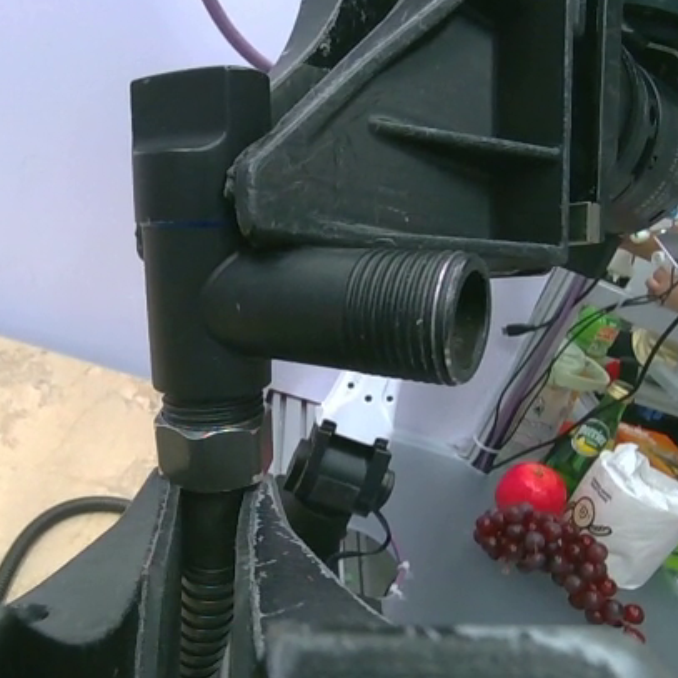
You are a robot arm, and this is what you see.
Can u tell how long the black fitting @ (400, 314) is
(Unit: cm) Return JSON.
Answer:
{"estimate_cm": 4.8}
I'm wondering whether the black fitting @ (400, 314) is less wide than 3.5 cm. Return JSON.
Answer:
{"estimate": true}
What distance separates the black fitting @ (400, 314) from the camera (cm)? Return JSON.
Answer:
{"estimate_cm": 9.4}
